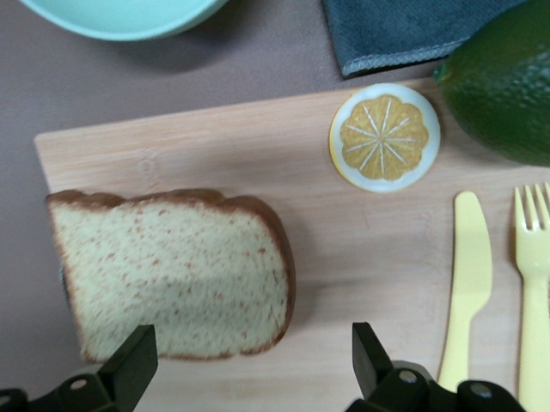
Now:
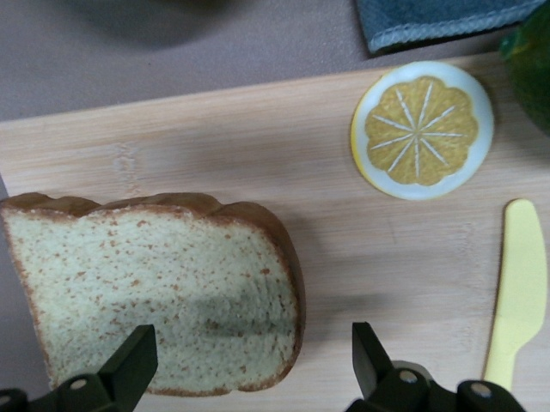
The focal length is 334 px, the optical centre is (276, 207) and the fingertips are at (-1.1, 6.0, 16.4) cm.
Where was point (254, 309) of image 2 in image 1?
[253, 282]
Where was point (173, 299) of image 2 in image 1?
[186, 275]
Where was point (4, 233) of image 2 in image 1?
[50, 222]
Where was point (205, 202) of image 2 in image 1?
[213, 196]
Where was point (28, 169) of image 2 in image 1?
[69, 170]
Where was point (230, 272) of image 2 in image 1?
[234, 252]
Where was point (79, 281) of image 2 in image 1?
[109, 261]
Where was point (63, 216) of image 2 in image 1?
[99, 207]
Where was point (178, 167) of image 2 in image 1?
[191, 168]
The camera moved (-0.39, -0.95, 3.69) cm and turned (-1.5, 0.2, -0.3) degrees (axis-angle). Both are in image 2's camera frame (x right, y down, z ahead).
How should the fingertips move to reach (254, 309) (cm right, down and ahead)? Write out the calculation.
Same point in image 1: (253, 282)
Lens distortion: small
With the camera's turn undone = (253, 282) rotated by (1.5, -0.2, 0.3) degrees = (252, 273)
Parallax in y = 273 - 309 = -36 px
Pixels from centre = 273 - 207 = 66 px
Depth = (focal length * move down - pixels from centre * move ahead) / parallax = (334 * (-0.95) - 66 * 3.69) / (-36) = (-317.3 - 243.54) / (-36) = -560.84 / (-36) = 15.6 cm
Right of the camera = (x - centre x) * depth / focal length = (254 - 276) * 15.6 / 334 = -1.0 cm
Down from the camera = (y - centre y) * depth / focal length = (309 - 207) * 15.6 / 334 = 4.8 cm
From the fingertips = (right, down, depth) - fingertips = (-1.0, 4.8, 15.6) - (-1.1, 6.0, 16.4) = (0.1, -1.2, -0.8) cm
Between the fingers? maybe
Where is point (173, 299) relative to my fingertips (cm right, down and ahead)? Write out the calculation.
Same point in image 1: (186, 275)
Lens distortion: small
With the camera's turn undone = (186, 275) rotated by (1.5, -0.2, 0.3) degrees = (185, 266)
Parallax in y = 266 - 299 = -33 px
Pixels from centre = 266 - 207 = 59 px
Depth = (focal length * move down - pixels from centre * move ahead) / parallax = (334 * (-0.95) - 59 * 3.69) / (-33) = (-317.3 - 217.71) / (-33) = -535.01 / (-33) = 16.2 cm
Right of the camera = (x - centre x) * depth / focal length = (173 - 276) * 16.2 / 334 = -5.0 cm
Down from the camera = (y - centre y) * depth / focal length = (299 - 207) * 16.2 / 334 = 4.5 cm
From the fingertips = (right, down, depth) - fingertips = (-5.0, 4.5, 16.2) - (-1.1, 6.0, 16.4) = (-3.9, -1.5, -0.2) cm
Between the fingers? maybe
